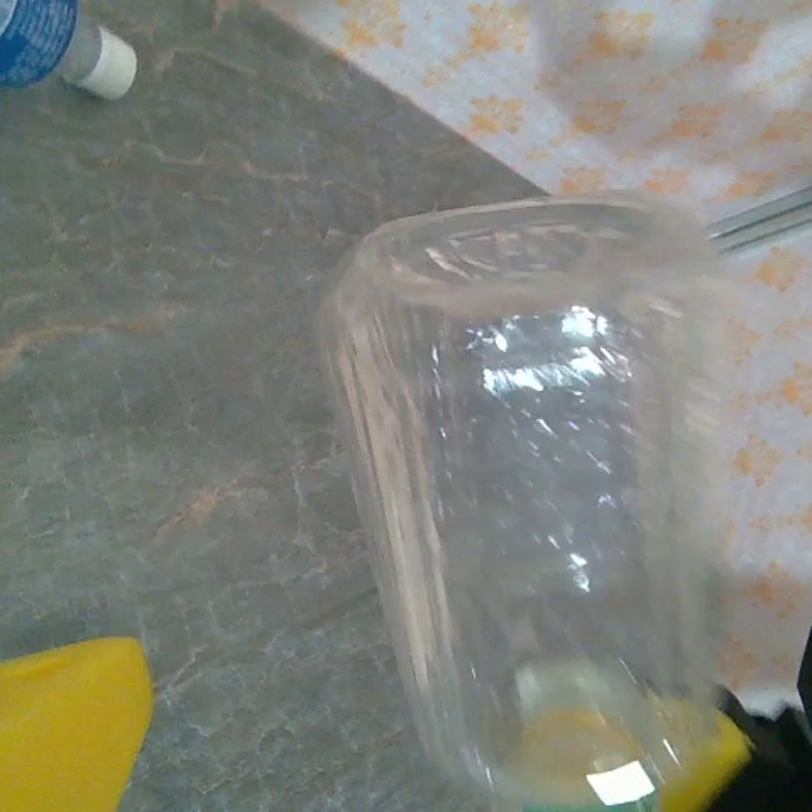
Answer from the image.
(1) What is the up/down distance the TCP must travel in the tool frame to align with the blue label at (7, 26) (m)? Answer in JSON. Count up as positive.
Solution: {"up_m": 0.095}
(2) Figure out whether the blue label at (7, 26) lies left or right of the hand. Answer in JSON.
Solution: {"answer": "left"}
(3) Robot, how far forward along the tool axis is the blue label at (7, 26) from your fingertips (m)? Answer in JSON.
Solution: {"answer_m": 0.243}
